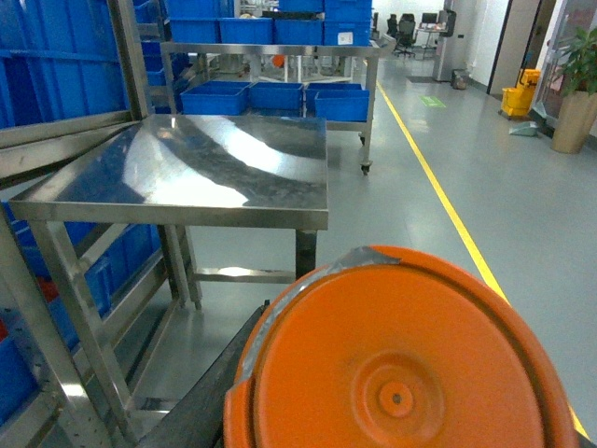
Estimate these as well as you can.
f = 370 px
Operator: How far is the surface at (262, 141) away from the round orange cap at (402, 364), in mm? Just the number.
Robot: 926
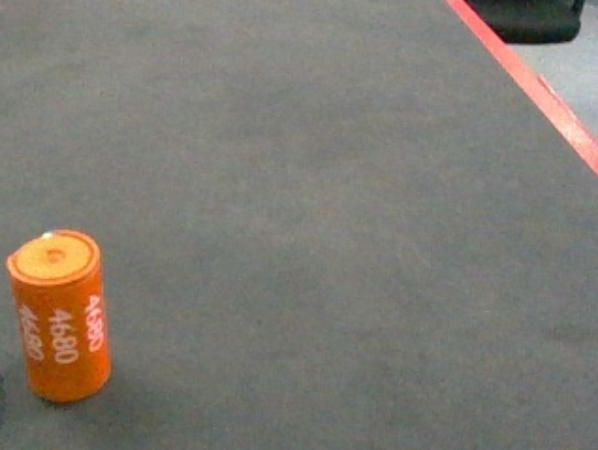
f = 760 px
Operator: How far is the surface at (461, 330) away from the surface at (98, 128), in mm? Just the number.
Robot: 394
